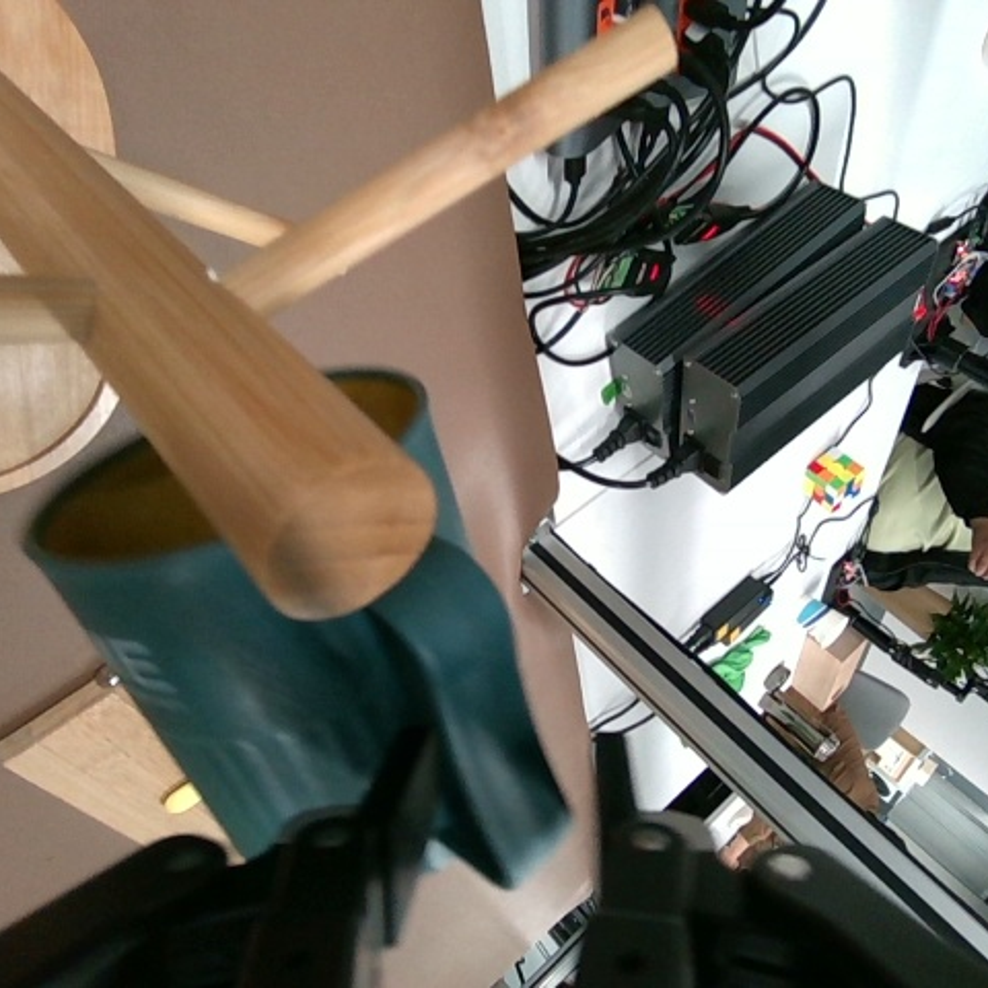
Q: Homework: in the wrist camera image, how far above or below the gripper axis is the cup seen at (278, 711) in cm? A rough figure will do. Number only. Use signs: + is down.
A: -3
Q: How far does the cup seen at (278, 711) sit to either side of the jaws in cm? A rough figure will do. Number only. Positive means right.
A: -4
